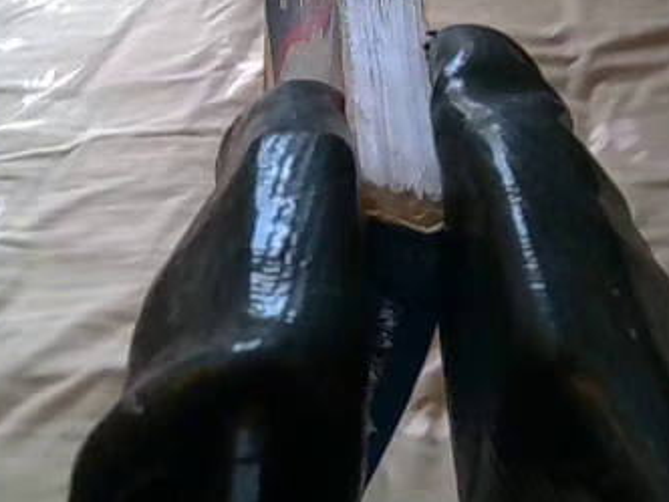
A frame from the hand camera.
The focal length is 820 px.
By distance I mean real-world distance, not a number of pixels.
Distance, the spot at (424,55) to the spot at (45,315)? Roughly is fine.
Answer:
52 cm.
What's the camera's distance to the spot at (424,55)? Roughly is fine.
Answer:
9 cm.
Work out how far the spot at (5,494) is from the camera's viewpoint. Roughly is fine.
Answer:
48 cm.
